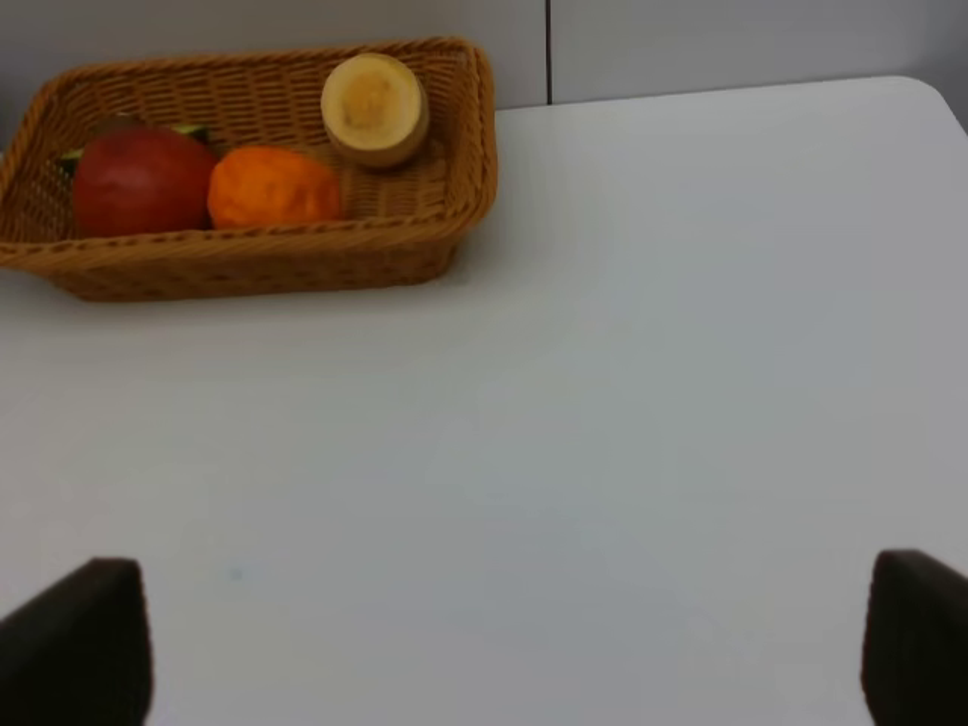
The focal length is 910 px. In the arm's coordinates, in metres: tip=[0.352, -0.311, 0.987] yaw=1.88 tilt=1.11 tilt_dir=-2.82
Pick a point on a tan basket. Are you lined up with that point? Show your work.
Tan basket: pixel (259, 259)
Where the gripper would land if lowered vertically: below the image
Gap right in the image ≈ -0.131 m
Gap up in the image ≈ 0.313 m
Image right, in the arm's axes = (cos(yaw), sin(yaw)) = (cos(1.88), sin(1.88)) = (-0.304, 0.953)
Image up, in the arm's axes = (-sin(yaw), cos(yaw)) = (-0.953, -0.304)
Move = gap right · image right + gap up · image up = -0.131 · (-0.304, 0.953) + 0.313 · (-0.953, -0.304) = (-0.258, -0.220) m
New position = tip + move = (0.352, -0.311) + (-0.258, -0.220) = (0.094, -0.531) m
Length of the move = √((-0.258)² + (-0.220)²) = 0.339 m
Lined up (within 0.02 m)? 0.339 ≥ 0.02, so no
